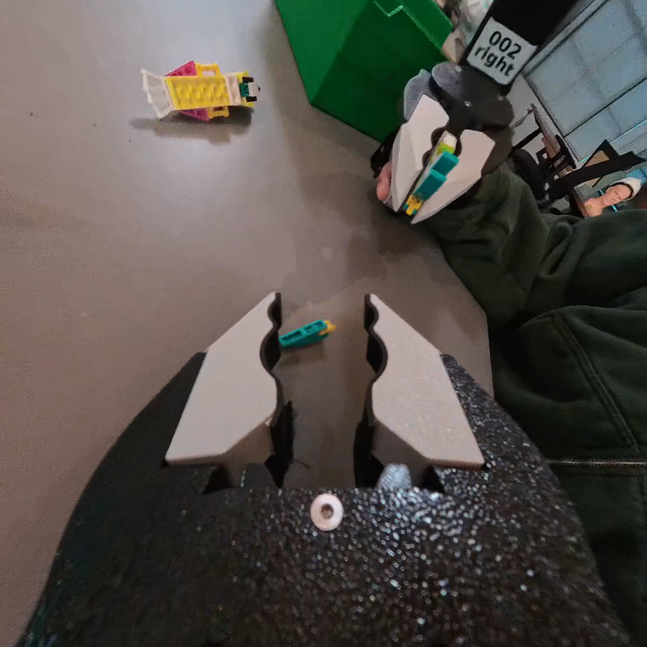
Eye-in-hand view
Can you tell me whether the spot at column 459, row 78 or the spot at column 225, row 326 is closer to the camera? spot at column 225, row 326
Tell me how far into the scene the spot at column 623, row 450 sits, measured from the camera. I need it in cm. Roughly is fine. 21
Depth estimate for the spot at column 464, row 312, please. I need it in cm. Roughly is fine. 32
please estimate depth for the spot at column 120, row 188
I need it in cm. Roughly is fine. 14
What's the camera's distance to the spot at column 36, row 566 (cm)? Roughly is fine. 8
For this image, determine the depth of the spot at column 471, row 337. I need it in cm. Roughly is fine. 31
